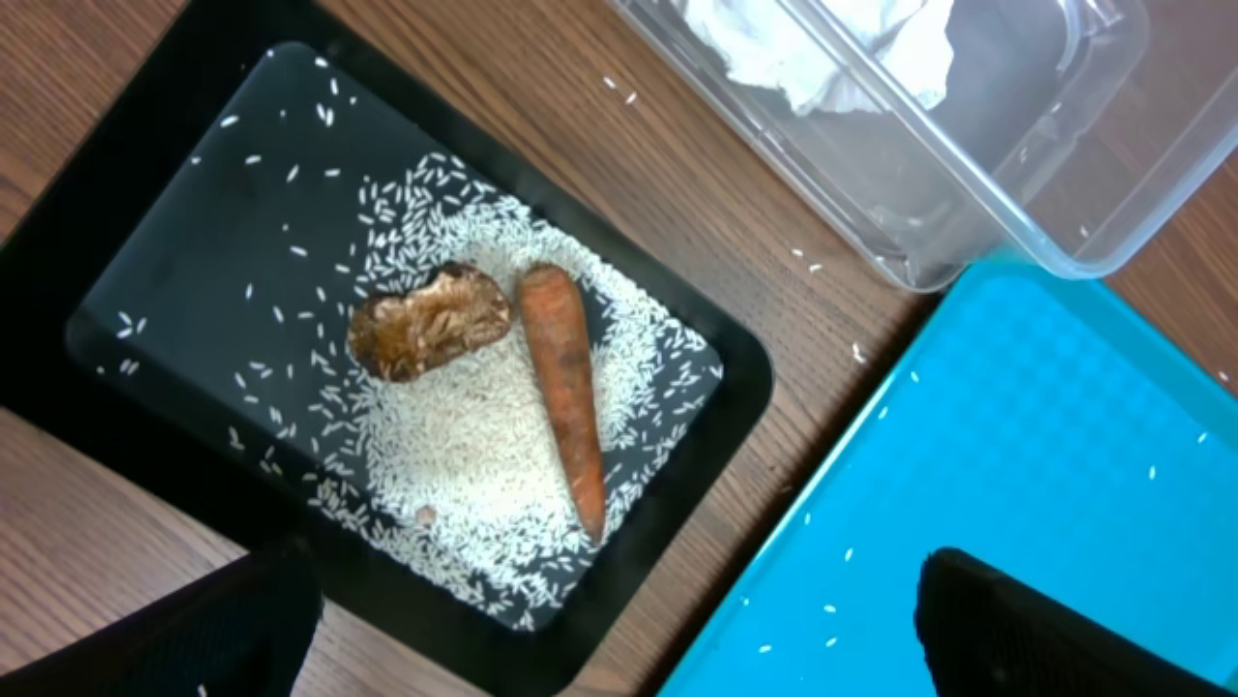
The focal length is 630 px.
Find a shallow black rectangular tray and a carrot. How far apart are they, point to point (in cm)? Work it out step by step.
Shallow black rectangular tray: at (84, 219), depth ≈ 23.9 cm
Carrot: at (552, 306), depth ≈ 26.1 cm
Gap in the image plane ≈ 18.1 cm
Depth gap = 26.1 - 23.9 = 2.2 cm
Distance = sqrt(gap in the image plane^2 + depth gap^2) = sqrt(18.1^2 + 2.2^2) = 18.2 cm
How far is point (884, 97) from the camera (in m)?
0.20
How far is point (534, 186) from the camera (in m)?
0.28
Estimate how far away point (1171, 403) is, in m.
0.34
